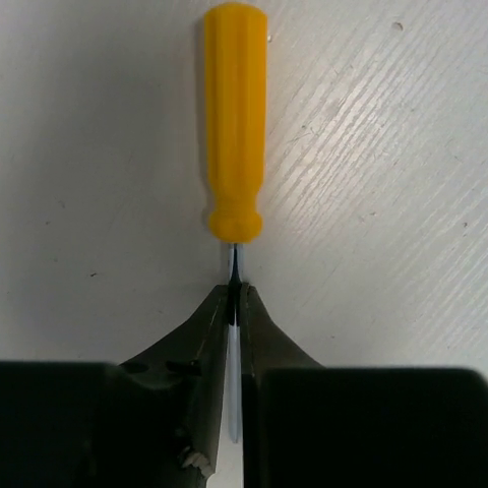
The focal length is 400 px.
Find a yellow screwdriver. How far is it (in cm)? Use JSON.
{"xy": [234, 25], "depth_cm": 11.1}
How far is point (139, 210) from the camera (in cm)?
13.8
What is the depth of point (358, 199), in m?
0.140
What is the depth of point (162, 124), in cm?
12.9
